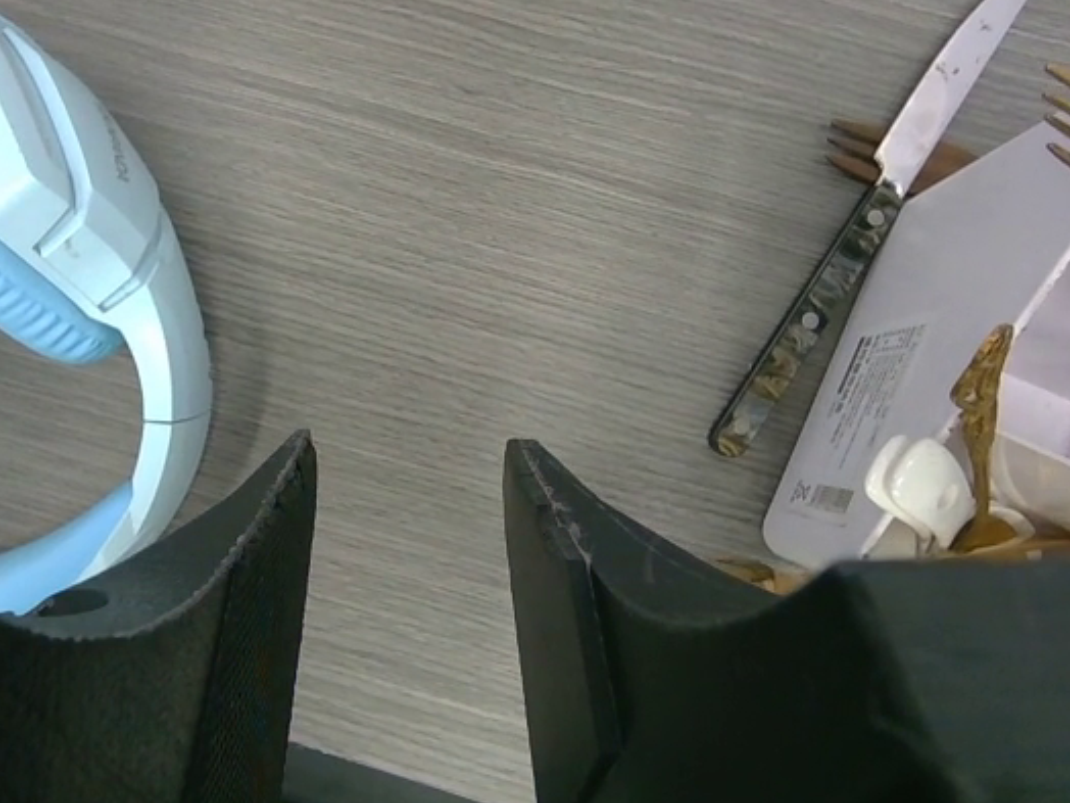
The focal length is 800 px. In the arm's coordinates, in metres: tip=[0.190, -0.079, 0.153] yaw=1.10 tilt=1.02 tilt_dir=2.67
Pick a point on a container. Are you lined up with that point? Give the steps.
Container: pixel (977, 303)
Spot straight below the gripper: (418, 468)
Offset right in the image ≈ 0.150 m
Offset up in the image ≈ 0.042 m
Image right, in the arm's axes = (cos(yaw), sin(yaw)) = (cos(1.10), sin(1.10)) = (0.454, 0.891)
Image up, in the arm's axes = (-sin(yaw), cos(yaw)) = (-0.891, 0.454)
Move = offset right · image right + offset up · image up = 0.150 · (0.454, 0.891) + 0.042 · (-0.891, 0.454) = (0.031, 0.153) m
Target = tip + move = (0.190, -0.079) + (0.031, 0.153) = (0.221, 0.074) m
Distance to move = √(0.031² + 0.153²) = 0.156 m
Lined up (within 0.02 m)? 0.156 ≥ 0.02, so no
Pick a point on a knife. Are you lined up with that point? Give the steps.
Knife: pixel (860, 252)
Spot straight below the gripper: (418, 468)
Offset right in the image ≈ 0.160 m
Offset up in the image ≈ 0.076 m
Image right, in the arm's axes = (cos(yaw), sin(yaw)) = (cos(1.10), sin(1.10)) = (0.454, 0.891)
Image up, in the arm's axes = (-sin(yaw), cos(yaw)) = (-0.891, 0.454)
Move = offset right · image right + offset up · image up = 0.160 · (0.454, 0.891) + 0.076 · (-0.891, 0.454) = (0.005, 0.177) m
Target = tip + move = (0.190, -0.079) + (0.005, 0.177) = (0.195, 0.098) m
Distance to move = √(0.005² + 0.177²) = 0.177 m
Lined up (within 0.02 m)? 0.177 ≥ 0.02, so no
